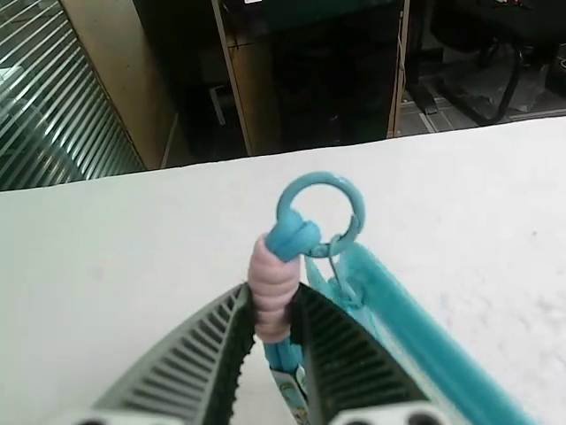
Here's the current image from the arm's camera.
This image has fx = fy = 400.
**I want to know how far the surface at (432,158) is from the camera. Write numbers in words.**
forty-eight centimetres

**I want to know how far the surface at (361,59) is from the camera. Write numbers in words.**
one hundred eighteen centimetres

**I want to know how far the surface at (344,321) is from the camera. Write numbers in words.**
eleven centimetres

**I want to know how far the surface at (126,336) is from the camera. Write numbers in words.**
thirty-six centimetres

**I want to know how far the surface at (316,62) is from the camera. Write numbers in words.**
one hundred twenty centimetres

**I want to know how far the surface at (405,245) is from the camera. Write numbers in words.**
thirty-nine centimetres

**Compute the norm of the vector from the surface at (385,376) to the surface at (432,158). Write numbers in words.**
forty-four centimetres

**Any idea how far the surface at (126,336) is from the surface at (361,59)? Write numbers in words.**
one hundred six centimetres

